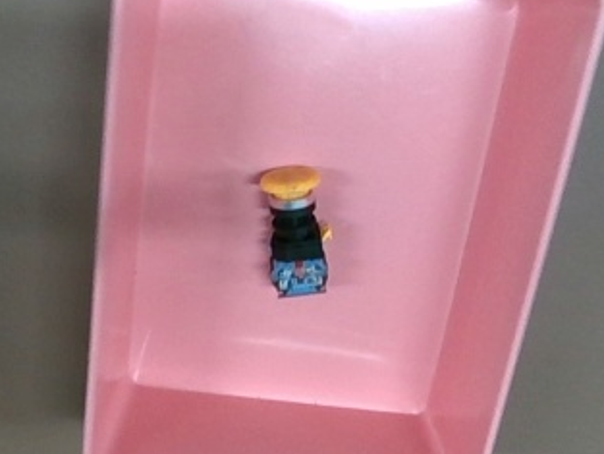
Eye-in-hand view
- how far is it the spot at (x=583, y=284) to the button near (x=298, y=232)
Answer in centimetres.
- 21 centimetres
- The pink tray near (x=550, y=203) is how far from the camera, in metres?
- 0.40 metres
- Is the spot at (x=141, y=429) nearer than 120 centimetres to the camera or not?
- Yes
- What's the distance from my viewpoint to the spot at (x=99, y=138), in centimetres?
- 47 centimetres
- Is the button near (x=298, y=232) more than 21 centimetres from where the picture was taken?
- Yes
